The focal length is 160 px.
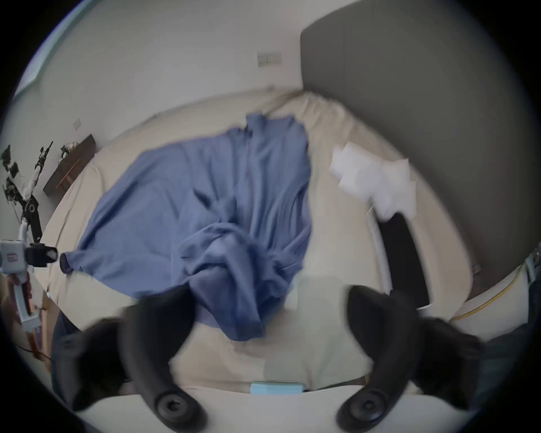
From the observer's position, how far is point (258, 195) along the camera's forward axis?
235 millimetres

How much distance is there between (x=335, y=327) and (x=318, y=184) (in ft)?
0.70

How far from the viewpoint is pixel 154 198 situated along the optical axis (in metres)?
0.27

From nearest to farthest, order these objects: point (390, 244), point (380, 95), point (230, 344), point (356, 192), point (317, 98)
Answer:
point (230, 344)
point (390, 244)
point (356, 192)
point (380, 95)
point (317, 98)

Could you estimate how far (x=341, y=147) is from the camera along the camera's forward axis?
1.105 ft

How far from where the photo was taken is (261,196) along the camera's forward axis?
23.4 cm

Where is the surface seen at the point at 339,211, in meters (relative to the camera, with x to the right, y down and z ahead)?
(0.104, -0.008, 0.227)

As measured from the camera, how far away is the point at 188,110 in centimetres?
82.4

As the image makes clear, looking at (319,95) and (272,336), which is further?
(319,95)

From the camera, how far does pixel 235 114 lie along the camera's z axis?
0.56m

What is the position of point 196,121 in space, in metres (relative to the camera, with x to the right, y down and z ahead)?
(-0.334, -0.432, 0.590)

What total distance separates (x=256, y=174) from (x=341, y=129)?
33.7 cm

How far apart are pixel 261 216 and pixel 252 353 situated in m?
0.17

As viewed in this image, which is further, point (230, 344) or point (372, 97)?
point (372, 97)

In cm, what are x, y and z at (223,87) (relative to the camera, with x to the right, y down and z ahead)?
(-38.0, -103.7, 97.5)

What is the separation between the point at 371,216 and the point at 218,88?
140.3 cm

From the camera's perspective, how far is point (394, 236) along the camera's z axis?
0.19m

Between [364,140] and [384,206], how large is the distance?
0.29 m

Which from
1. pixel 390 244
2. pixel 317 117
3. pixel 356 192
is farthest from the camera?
pixel 317 117

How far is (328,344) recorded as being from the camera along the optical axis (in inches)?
4.96

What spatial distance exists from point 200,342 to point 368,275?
0.22 m

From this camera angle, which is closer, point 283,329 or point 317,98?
point 283,329

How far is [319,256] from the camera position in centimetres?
18.9
